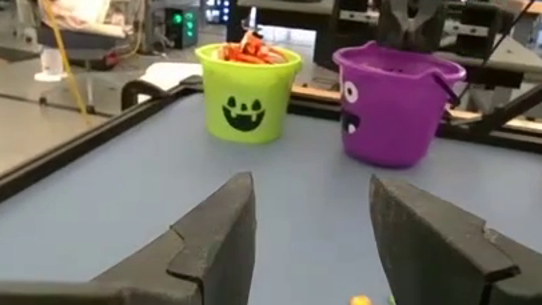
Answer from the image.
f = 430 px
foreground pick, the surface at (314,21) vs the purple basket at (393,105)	The purple basket at (393,105).
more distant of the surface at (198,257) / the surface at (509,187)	The surface at (509,187).
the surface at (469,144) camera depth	66.9 cm.
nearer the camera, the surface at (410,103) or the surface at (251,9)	The surface at (410,103).
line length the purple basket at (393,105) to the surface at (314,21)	63.9 cm.
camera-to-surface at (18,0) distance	280.9 cm.
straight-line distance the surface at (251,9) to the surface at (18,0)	242.7 cm.
